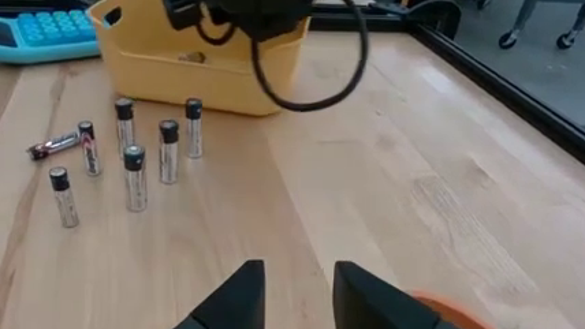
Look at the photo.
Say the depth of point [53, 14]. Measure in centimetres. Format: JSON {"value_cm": 52.5}
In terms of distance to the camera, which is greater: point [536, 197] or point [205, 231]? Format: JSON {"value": "point [536, 197]"}
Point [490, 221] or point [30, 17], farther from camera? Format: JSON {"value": "point [30, 17]"}
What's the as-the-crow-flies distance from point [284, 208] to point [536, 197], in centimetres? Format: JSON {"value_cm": 21.5}
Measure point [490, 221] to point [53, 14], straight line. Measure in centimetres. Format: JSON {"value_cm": 52.3}
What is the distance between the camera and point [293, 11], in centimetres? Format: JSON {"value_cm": 34.8}
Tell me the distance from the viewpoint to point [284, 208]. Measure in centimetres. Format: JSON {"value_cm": 32.6}
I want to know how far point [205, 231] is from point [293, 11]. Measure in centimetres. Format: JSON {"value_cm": 18.0}
